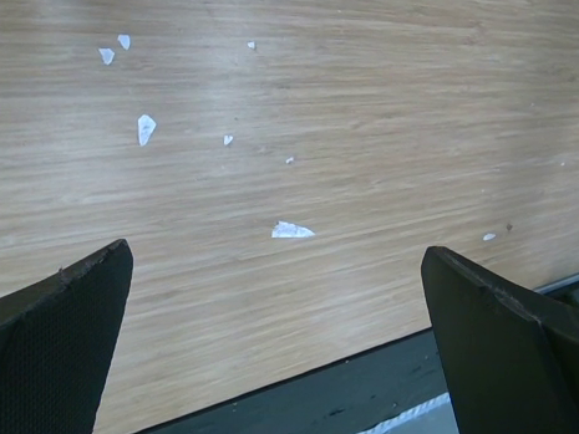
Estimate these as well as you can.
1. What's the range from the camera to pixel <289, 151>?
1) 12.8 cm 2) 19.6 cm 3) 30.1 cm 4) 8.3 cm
3
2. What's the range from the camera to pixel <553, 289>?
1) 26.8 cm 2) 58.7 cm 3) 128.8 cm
2
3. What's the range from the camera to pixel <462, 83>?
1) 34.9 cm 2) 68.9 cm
1
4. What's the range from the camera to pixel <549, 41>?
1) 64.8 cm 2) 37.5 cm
2
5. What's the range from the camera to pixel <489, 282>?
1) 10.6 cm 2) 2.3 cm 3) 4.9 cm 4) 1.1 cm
1
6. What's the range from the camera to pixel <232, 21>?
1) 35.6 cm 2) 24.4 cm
2
